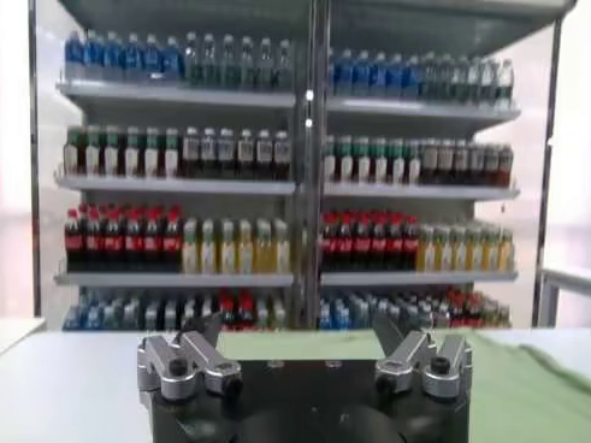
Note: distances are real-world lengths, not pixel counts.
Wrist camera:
Input: how far the spot at (51, 155) from the spot at (51, 194)
Output: 0.14 m
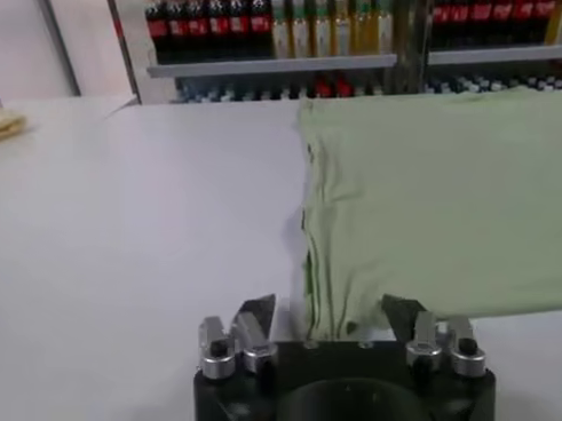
Input: how far the spot at (395, 244) from the spot at (523, 221)
Output: 0.11 m
